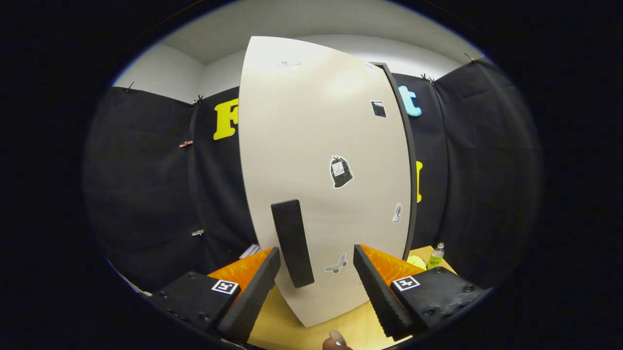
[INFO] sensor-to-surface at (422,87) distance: 0.736 meters
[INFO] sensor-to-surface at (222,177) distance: 0.857 meters
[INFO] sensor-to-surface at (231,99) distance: 0.820 meters
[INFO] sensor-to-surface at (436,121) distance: 0.762 meters
